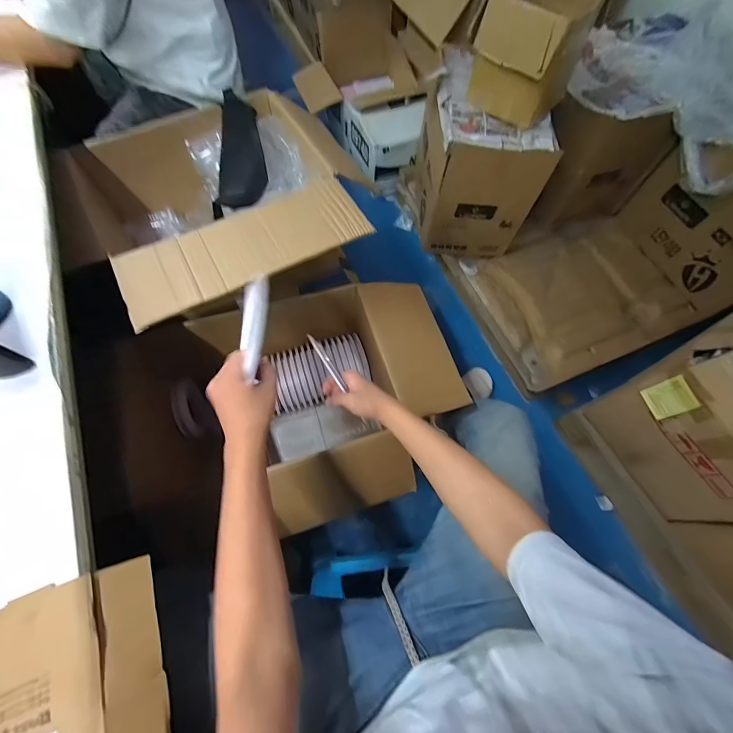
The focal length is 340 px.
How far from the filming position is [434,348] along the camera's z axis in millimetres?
872

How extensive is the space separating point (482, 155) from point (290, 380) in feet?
2.867

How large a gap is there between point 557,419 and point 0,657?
1311mm

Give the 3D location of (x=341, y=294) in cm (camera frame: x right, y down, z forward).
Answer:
(-6.9, -20.1, 94.9)

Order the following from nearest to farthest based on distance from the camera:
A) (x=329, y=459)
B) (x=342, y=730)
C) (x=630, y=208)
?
(x=342, y=730) → (x=329, y=459) → (x=630, y=208)

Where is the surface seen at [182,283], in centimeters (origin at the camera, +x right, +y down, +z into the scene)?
(-34.4, -15.5, 63.4)

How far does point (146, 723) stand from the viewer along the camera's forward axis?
323mm

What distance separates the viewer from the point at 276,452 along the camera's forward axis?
3.717 ft

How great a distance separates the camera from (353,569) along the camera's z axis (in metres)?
0.827

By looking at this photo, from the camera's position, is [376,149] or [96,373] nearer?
[96,373]

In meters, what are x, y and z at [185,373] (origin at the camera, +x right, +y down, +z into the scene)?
(-0.527, 0.019, 0.991)

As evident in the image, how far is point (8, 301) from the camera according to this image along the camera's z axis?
471 millimetres

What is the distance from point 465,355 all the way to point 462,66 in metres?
0.975

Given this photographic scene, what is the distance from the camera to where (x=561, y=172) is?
1248 millimetres

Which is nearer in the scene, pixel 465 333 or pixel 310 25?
pixel 465 333

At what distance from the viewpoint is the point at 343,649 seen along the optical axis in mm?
450

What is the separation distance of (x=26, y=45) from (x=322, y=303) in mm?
754

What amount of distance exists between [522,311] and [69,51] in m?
1.383

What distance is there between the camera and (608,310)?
136.0cm

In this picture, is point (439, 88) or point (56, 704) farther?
point (439, 88)

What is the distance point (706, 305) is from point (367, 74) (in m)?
1.853

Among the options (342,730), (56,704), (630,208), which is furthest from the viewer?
(630,208)

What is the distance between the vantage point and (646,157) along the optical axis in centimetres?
120.2
